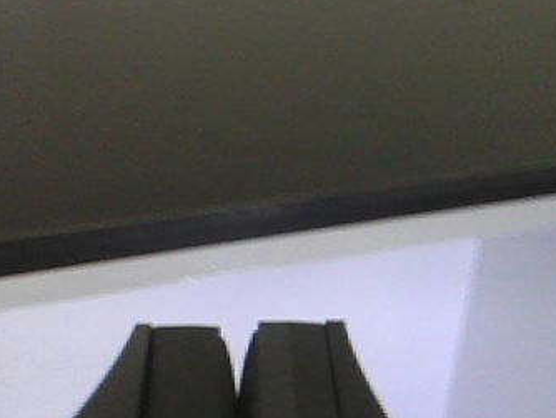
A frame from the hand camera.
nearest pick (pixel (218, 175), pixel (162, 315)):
Pixel (218, 175)
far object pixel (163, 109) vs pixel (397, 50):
Pixel (397, 50)
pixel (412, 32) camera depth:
68.2 centimeters
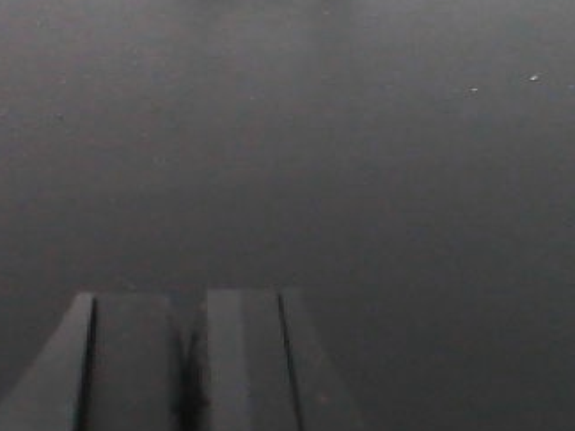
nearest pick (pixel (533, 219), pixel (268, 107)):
Pixel (533, 219)
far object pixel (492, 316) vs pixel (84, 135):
Pixel (84, 135)
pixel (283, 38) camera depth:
56.1 centimeters
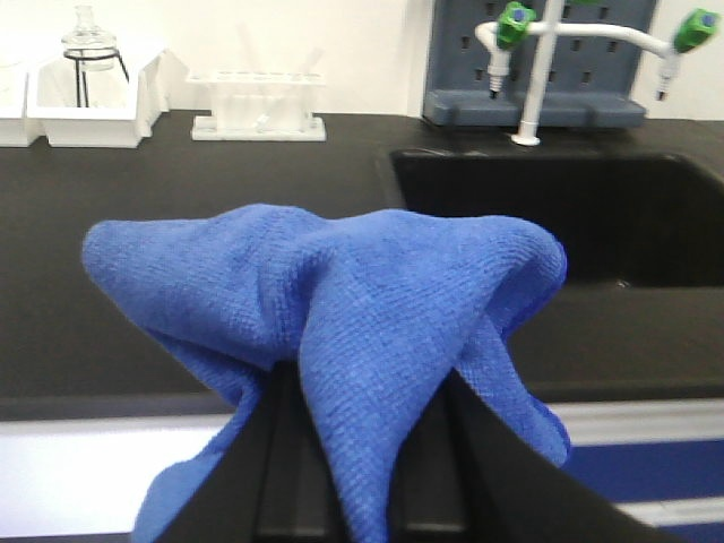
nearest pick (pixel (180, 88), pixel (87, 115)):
Pixel (87, 115)
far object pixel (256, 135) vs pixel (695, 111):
Pixel (695, 111)
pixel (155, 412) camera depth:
45.5 centimeters
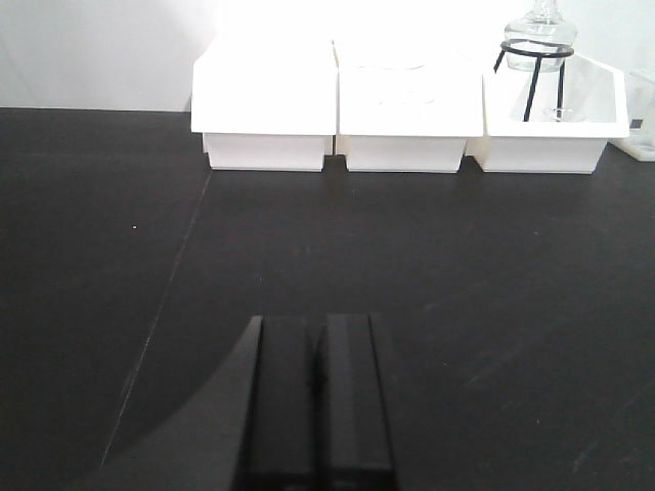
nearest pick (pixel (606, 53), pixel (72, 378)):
Pixel (72, 378)
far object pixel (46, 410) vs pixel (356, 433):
Pixel (46, 410)
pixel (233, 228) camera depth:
46.7 centimeters
